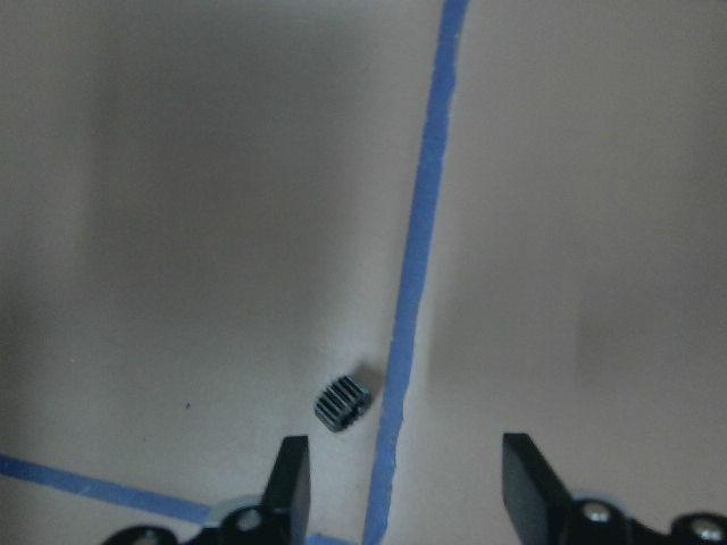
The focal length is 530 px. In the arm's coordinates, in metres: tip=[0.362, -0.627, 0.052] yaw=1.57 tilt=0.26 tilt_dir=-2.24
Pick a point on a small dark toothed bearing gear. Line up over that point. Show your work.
Small dark toothed bearing gear: pixel (344, 400)
Going straight down, the gripper lands at: (424, 417)
Offset right in the image ≈ -0.032 m
Offset up in the image ≈ 0.007 m
Image right, in the arm's axes = (cos(yaw), sin(yaw)) = (cos(1.57), sin(1.57)) = (0.001, 1.000)
Image up, in the arm's axes = (-sin(yaw), cos(yaw)) = (-1.000, 0.001)
Move = offset right * image right + offset up * image up = -0.032 * (0.001, 1.000) + 0.007 * (-1.000, 0.001) = (-0.007, -0.032) m
Target = tip + move = (0.362, -0.627) + (-0.007, -0.032) = (0.355, -0.659) m
Length of the move = sqrt((-0.007)^2 + (-0.032)^2) = 0.033 m
Already lined up (within 0.02 m)? 0.033 >= 0.02, so no
